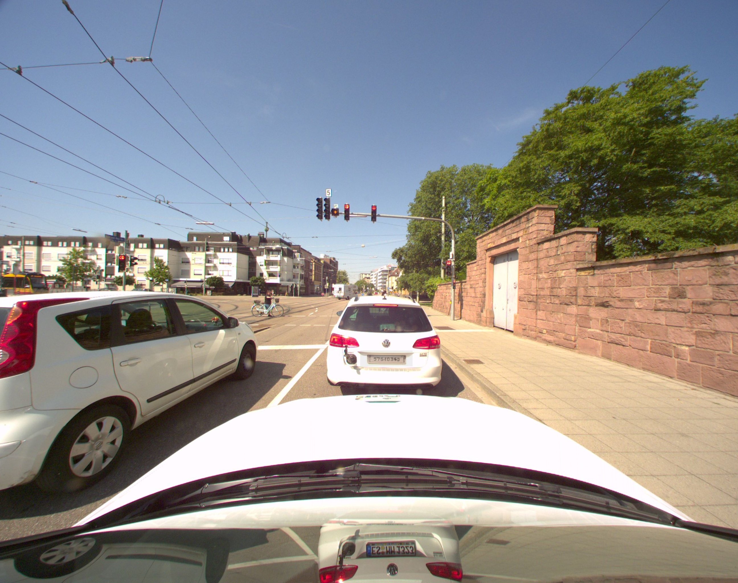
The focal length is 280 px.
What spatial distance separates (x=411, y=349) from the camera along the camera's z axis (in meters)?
3.70

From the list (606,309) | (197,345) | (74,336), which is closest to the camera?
(74,336)

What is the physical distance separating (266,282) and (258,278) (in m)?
3.29

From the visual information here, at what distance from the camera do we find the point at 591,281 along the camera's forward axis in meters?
5.98

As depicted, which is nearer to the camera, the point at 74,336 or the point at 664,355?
the point at 74,336

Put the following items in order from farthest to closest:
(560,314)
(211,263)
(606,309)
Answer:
1. (211,263)
2. (560,314)
3. (606,309)

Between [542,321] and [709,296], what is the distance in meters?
3.87

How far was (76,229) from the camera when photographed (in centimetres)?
3420

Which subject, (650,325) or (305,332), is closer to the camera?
(650,325)

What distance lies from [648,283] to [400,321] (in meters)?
4.45

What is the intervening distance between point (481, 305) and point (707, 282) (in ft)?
26.7

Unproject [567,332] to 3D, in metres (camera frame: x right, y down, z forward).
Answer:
(4.62, 1.00, 6.59)

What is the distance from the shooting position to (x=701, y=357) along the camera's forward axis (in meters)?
3.95

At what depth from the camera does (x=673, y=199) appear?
12550 mm

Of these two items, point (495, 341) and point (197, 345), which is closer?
point (197, 345)

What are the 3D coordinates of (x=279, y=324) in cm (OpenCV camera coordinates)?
(-430, 156, 1252)

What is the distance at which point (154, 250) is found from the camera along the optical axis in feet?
203

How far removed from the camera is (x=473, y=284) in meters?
13.1

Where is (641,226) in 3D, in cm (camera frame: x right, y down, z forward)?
(954, -223, 986)

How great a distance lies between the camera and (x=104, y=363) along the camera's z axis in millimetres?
2325

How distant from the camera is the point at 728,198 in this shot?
11244 millimetres

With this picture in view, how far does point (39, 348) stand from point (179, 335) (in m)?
1.25

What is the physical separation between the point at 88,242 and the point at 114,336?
283 ft
